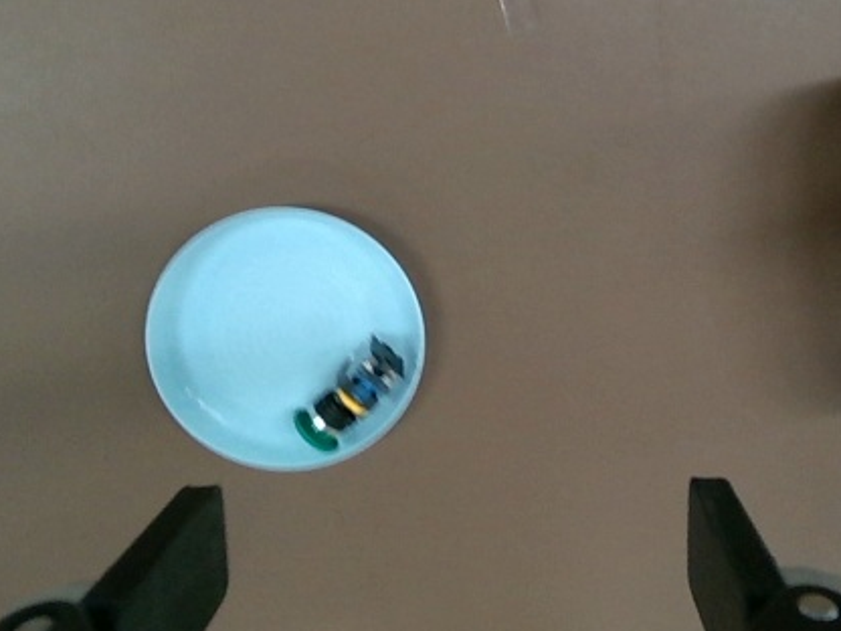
(1) need width of the plate at (241,314)
Solution: 187mm
(2) Find the distance between the plate at (241,314) and the camera.
Solution: 541mm
